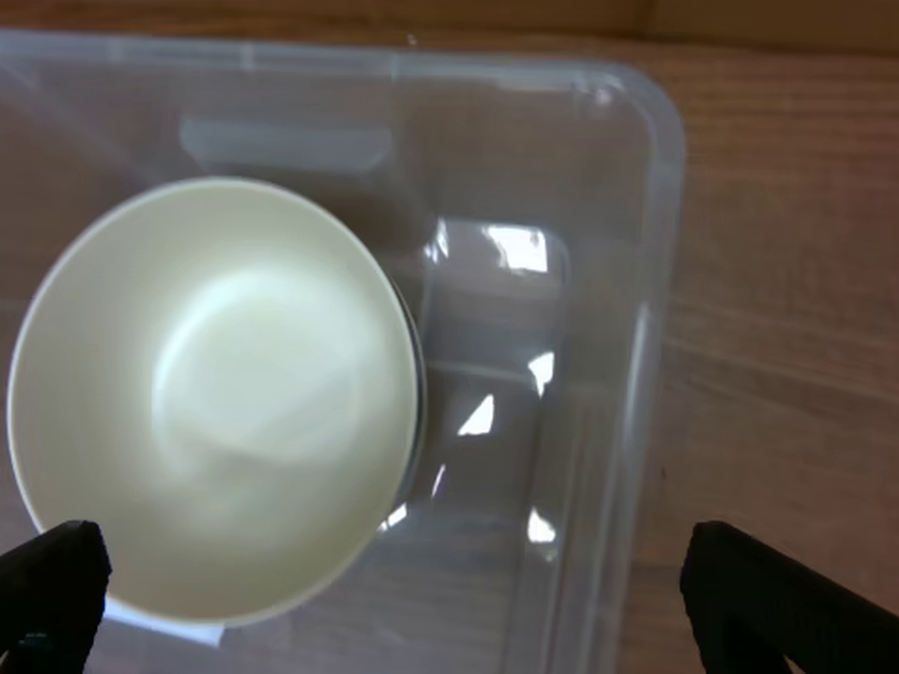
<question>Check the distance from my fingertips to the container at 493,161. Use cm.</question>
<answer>16.6 cm</answer>
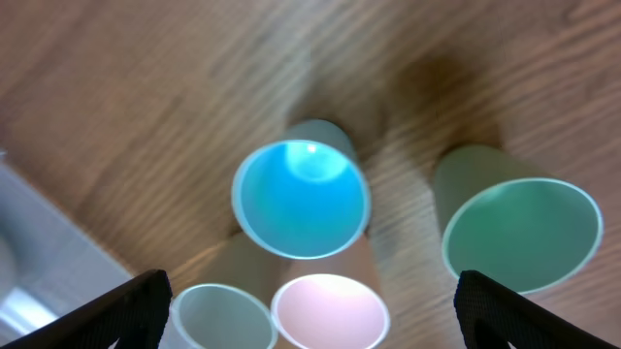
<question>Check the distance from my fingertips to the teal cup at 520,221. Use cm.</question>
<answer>18.2 cm</answer>
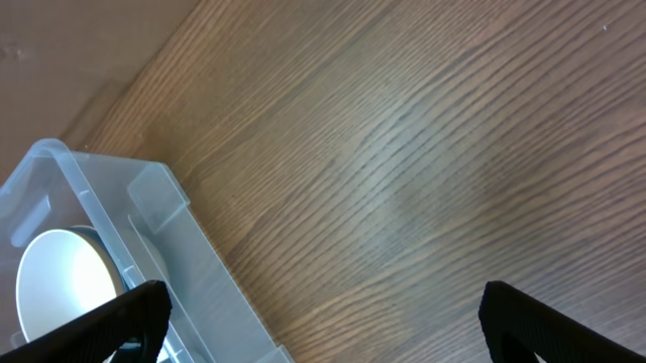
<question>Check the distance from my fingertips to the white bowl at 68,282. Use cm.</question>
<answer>42.5 cm</answer>
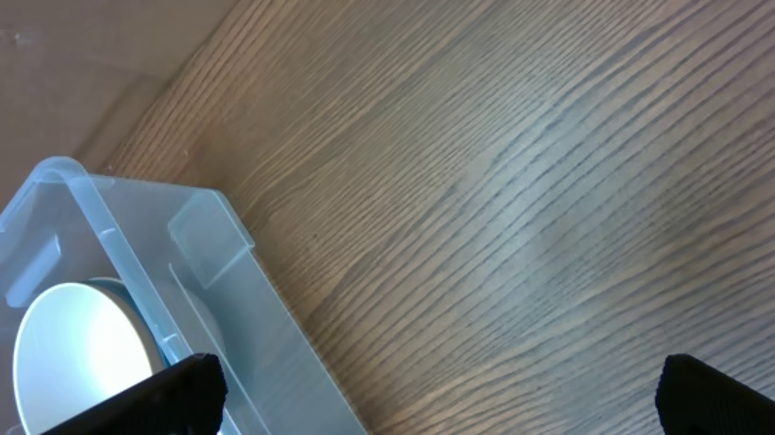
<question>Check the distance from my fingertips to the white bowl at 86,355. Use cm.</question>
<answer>42.5 cm</answer>
